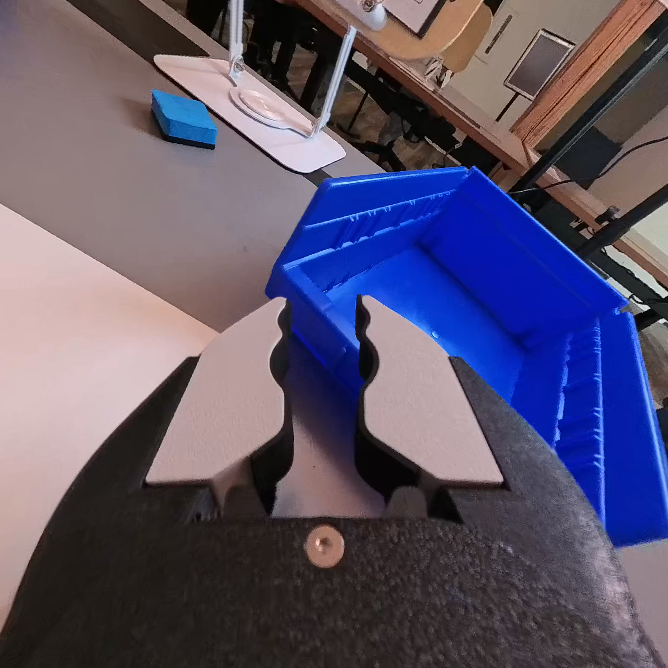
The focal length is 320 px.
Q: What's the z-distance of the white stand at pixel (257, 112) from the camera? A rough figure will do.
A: 39 centimetres
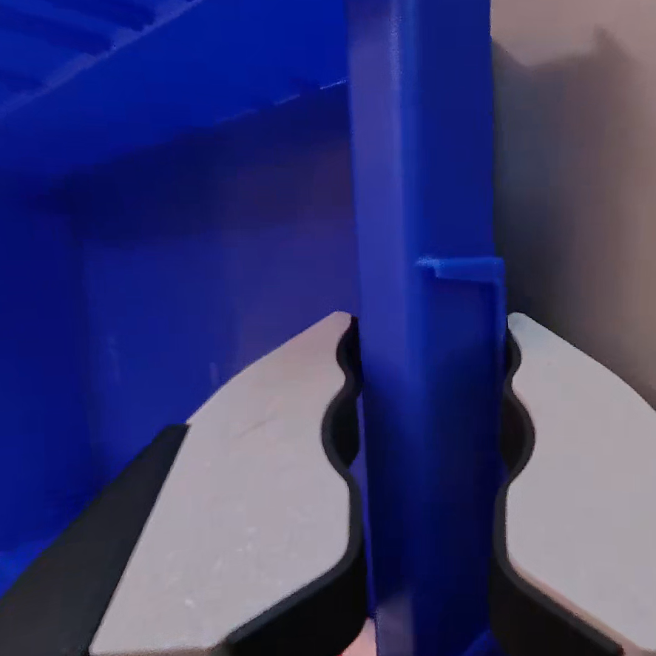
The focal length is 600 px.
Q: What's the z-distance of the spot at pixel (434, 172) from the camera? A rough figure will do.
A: 10 centimetres
